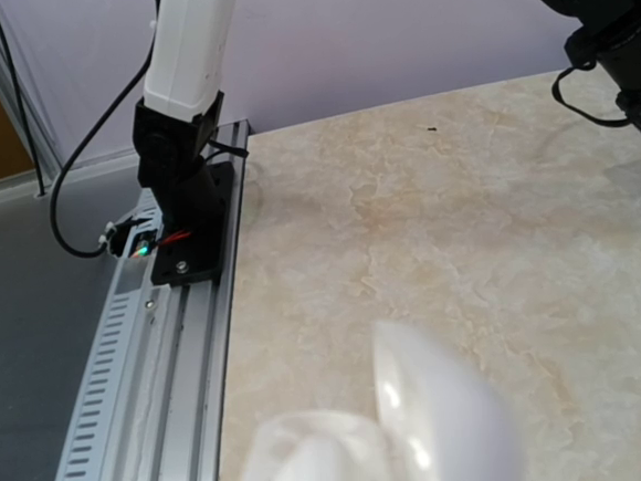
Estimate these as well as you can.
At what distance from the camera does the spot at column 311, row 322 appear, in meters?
0.449 m.
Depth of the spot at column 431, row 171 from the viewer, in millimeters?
It's about 574 mm away.
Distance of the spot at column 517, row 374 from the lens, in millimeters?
I'd say 368 mm.
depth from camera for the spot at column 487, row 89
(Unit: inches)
27.1 in.
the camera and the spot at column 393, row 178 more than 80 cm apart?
No
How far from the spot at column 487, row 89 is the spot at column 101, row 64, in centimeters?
Best guess: 50.5 cm.
